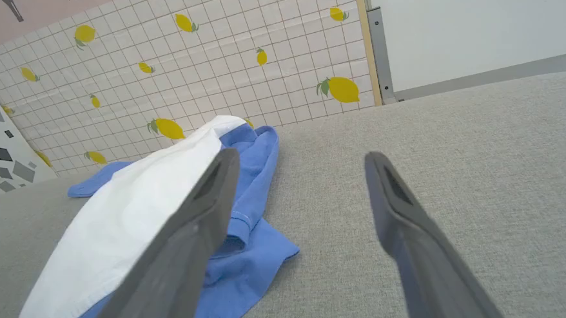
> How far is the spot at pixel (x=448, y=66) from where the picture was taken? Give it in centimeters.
101.0 centimeters.
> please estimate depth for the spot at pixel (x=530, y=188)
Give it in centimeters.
23.6 centimeters.
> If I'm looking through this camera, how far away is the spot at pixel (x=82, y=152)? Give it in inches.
47.1 inches.
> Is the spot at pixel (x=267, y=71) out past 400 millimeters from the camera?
Yes.
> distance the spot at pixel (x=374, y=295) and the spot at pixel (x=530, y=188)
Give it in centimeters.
15.3 centimeters.
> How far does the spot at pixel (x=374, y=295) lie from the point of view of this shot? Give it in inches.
7.5 inches.
